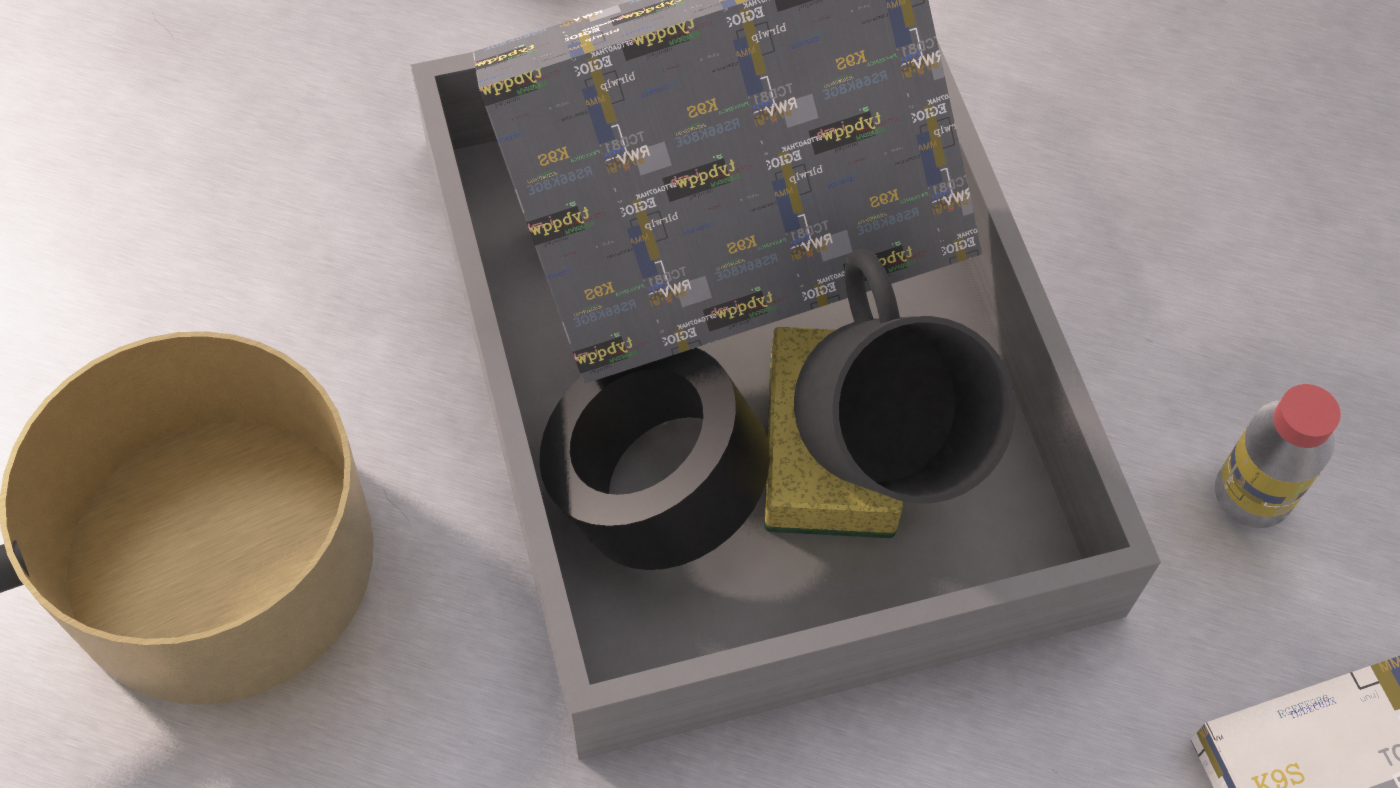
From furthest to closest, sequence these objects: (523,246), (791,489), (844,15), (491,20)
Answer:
(491,20), (523,246), (791,489), (844,15)

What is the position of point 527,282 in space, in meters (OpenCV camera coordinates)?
(-0.101, -0.065, 1.031)

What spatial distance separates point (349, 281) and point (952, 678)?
0.41m

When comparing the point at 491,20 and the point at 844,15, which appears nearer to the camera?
the point at 844,15

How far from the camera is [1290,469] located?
90.6cm

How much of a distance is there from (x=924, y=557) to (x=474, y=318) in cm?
27.3

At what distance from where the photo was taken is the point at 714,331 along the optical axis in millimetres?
919

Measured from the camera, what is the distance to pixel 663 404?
95.7 centimetres

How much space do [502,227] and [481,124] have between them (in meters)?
0.07

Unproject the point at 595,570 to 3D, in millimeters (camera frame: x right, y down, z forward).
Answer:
(-56, 95, 945)

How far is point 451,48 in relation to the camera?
111.5 centimetres

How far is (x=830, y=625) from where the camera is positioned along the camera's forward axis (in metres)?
0.86

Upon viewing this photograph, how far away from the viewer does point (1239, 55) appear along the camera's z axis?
1123 mm

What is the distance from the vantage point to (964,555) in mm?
953

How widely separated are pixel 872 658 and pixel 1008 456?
0.532ft

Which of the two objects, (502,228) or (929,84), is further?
(502,228)

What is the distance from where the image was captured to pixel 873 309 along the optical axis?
1026 mm
